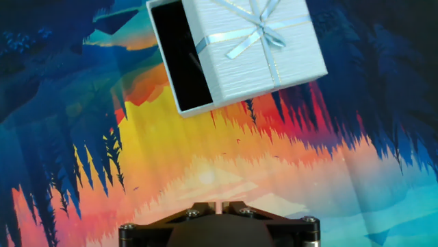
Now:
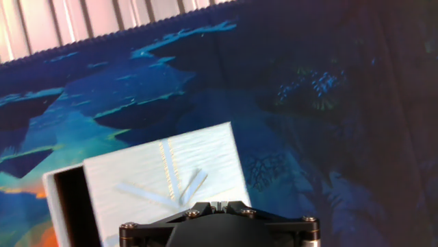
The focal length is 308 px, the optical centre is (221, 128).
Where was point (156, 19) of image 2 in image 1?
out of view
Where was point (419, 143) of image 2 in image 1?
out of view
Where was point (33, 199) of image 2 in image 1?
[124, 51]
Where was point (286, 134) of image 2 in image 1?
out of view
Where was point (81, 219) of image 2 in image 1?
[174, 48]
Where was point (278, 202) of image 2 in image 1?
[331, 51]
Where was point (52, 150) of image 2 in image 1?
[137, 11]
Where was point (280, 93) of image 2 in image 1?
out of view
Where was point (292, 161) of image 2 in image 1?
[341, 16]
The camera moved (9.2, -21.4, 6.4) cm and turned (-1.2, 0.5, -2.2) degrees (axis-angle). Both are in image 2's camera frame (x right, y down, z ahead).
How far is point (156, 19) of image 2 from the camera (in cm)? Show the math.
Same point in image 1: out of view, so can't triangulate
Estimated depth ≈ 39.9 cm
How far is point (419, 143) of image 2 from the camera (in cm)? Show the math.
Same point in image 1: out of view, so can't triangulate
Estimated depth ≈ 40.9 cm
